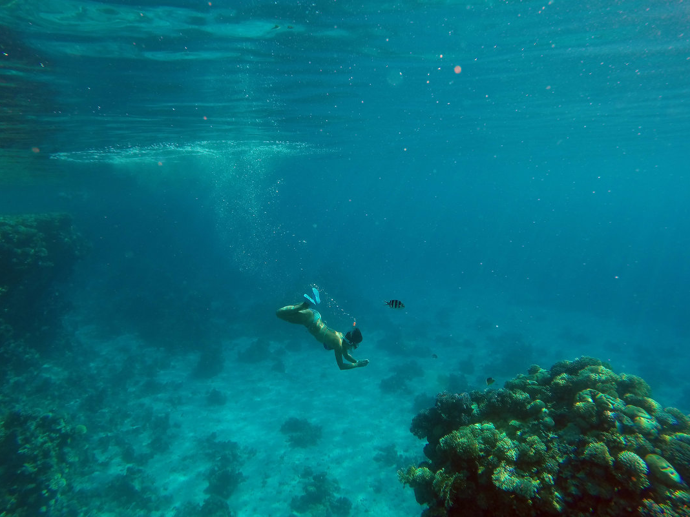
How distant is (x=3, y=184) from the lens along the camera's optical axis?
129ft

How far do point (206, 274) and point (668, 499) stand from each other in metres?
39.4

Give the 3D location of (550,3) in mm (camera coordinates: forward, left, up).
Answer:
(10382, -6449, 8014)

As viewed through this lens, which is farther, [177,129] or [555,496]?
[177,129]

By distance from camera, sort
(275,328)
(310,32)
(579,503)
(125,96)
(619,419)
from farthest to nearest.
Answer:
(275,328), (125,96), (310,32), (619,419), (579,503)

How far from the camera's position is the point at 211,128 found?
884 inches

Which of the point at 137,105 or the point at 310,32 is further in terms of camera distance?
the point at 137,105

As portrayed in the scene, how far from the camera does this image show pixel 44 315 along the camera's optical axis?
1786cm

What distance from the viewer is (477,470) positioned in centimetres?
437

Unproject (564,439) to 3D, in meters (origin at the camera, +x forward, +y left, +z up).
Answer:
(4.39, -2.91, -2.41)

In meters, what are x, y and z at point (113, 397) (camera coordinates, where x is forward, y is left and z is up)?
(16.97, 12.12, -7.29)

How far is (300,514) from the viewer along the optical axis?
35.8 feet

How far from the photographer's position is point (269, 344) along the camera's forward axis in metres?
23.6

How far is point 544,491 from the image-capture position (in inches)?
150

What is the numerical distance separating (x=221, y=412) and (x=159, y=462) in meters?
3.40

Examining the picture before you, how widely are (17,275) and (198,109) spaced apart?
12090 millimetres

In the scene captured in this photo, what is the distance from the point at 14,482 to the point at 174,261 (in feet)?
101

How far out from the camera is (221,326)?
84.7 ft

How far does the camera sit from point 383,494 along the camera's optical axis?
1168 cm

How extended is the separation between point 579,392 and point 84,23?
14858mm

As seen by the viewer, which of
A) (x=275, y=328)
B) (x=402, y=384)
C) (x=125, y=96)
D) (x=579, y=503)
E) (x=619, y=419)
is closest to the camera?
(x=579, y=503)

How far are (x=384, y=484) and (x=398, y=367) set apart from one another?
8889mm

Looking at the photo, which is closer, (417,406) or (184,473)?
(184,473)
